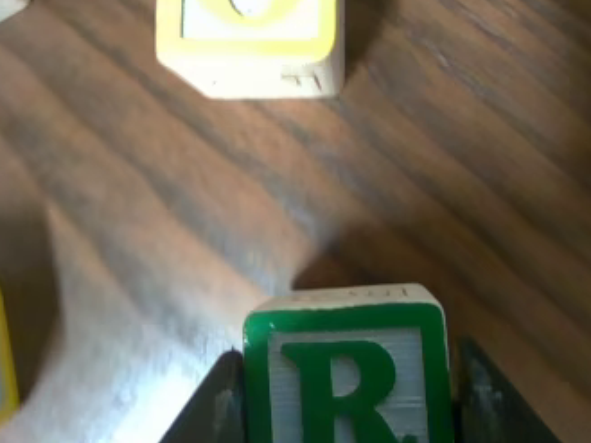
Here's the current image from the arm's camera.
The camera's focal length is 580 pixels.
Input: How far is the surface at column 352, row 33 from me, looking through this camera in cm?
Output: About 12.1 centimetres from the camera.
Input: What's the 3D distance the surface at column 503, row 112 to the surface at column 498, row 277 in cm?
Output: roughly 3.4 centimetres
Input: Could you work out the distance between the surface at column 282, row 217 and the surface at column 230, row 70 in cm?
Output: The distance is about 3.5 centimetres.
Input: Estimate depth: the surface at column 248, row 185. In cm, please.
Output: Looks like 12.4 centimetres.
Input: The surface at column 230, row 70 vs the surface at column 282, row 217, which is nearer the lens?
Output: The surface at column 230, row 70, it seems.
